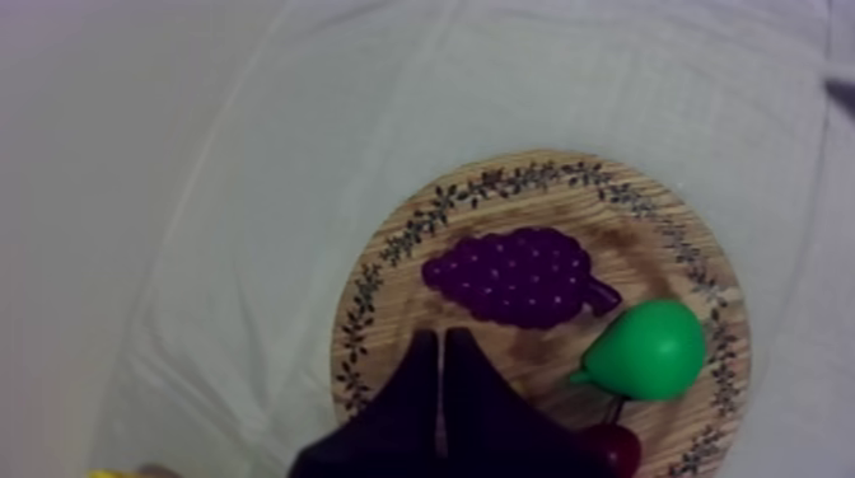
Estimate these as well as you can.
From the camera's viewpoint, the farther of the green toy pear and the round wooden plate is the round wooden plate.
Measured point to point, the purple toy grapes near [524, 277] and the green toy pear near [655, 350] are 9.8 cm apart.
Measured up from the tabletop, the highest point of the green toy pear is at 5.9 cm.
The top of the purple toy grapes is 5.1 cm above the tabletop.
